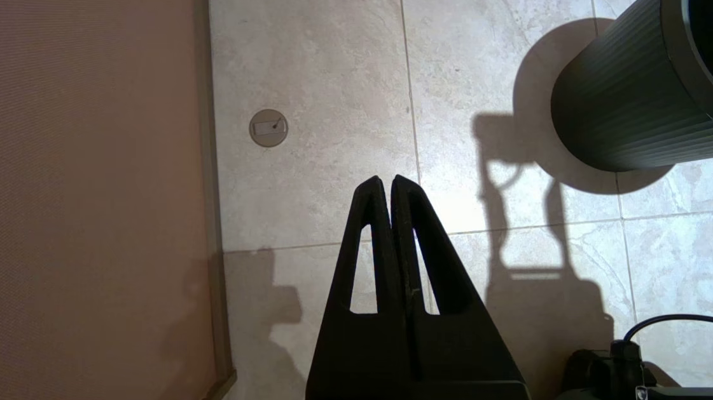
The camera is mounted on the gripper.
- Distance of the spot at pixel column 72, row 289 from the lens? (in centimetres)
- Looks like 30 cm.
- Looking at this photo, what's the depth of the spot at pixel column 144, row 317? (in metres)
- Close to 0.39 m.
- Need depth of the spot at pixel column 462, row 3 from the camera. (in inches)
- 27 in.
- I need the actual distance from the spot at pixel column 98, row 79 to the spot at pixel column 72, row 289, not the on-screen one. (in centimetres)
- Roughly 18 cm.
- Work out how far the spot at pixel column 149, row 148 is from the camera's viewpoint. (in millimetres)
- I'd estimate 430 mm.
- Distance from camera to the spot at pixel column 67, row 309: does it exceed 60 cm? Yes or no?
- No.
